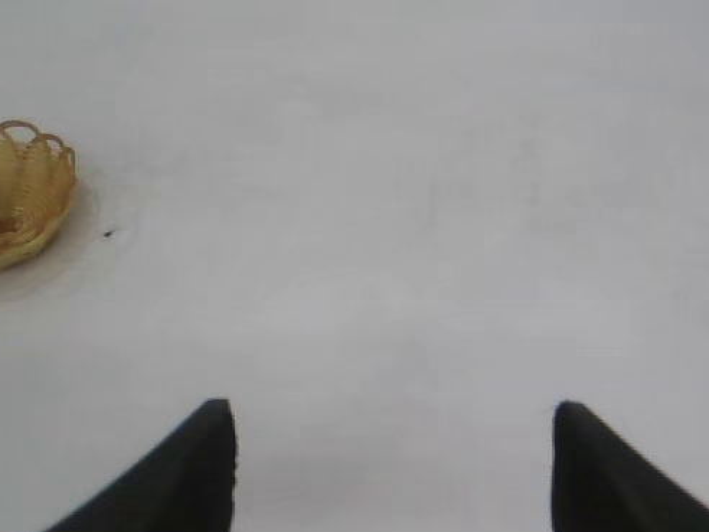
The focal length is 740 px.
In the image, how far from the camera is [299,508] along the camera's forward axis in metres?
0.313

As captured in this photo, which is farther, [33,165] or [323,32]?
[323,32]

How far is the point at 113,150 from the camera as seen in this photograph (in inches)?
18.11

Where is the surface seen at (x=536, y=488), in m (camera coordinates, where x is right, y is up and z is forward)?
(0.077, -0.093, 0.309)

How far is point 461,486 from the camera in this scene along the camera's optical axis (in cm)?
31.2

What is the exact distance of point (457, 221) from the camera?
1.338 feet

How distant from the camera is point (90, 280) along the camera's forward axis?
402 mm

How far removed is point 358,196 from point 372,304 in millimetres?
78

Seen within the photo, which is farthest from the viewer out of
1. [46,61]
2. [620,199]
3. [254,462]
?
[46,61]

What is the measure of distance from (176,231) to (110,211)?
0.045 meters

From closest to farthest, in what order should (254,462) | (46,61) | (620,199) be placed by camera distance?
(254,462) → (620,199) → (46,61)

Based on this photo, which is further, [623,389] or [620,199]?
[620,199]

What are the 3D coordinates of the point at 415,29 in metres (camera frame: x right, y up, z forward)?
(0.043, 0.168, 0.522)

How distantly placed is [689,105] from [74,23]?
432 mm

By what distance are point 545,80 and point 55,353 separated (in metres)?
0.333

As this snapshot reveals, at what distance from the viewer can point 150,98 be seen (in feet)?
1.608

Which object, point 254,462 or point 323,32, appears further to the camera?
point 323,32

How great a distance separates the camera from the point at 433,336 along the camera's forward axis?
36.0cm

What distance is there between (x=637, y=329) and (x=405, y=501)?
141mm

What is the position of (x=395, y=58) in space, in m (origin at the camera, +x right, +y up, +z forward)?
(0.028, 0.141, 0.501)

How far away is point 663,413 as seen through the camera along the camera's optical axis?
326 millimetres

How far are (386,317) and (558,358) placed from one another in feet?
0.281

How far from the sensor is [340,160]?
0.446 metres
